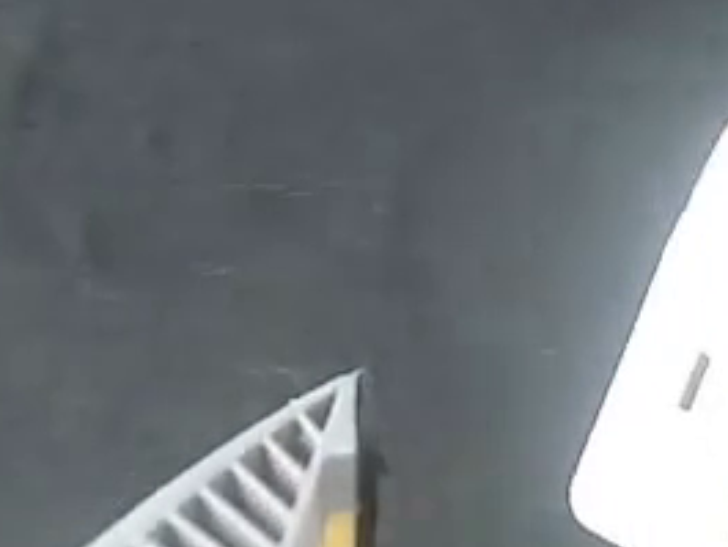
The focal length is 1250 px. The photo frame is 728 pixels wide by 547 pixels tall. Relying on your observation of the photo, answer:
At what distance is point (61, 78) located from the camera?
0.698ft

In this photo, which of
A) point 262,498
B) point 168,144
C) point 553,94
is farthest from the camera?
point 168,144

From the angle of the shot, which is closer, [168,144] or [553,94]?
[553,94]

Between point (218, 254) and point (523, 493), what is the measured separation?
61 mm

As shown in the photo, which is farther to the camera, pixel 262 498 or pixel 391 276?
pixel 391 276

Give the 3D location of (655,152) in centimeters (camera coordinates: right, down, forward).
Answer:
(3.6, -1.5, 15.3)

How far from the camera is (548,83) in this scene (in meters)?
0.162

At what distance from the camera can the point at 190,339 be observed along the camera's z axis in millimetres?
194

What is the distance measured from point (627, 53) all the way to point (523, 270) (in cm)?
3.1

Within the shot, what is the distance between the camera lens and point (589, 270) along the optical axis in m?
0.157

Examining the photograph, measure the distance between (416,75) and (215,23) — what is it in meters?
0.038

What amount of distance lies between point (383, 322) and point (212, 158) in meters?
0.040

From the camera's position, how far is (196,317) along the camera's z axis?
19.4 centimetres

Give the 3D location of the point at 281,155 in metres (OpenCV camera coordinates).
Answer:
(-0.012, -0.017, 0.187)

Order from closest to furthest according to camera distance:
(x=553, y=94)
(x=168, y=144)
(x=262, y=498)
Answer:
1. (x=262, y=498)
2. (x=553, y=94)
3. (x=168, y=144)

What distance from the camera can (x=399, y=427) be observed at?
0.172 m

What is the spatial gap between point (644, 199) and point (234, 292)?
0.066m

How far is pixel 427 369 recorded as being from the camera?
170 mm

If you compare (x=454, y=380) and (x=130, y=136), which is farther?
(x=130, y=136)

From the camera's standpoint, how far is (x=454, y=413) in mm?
167

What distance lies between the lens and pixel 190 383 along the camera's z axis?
19.3cm

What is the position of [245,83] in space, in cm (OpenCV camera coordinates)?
(-1.8, -2.9, 19.1)
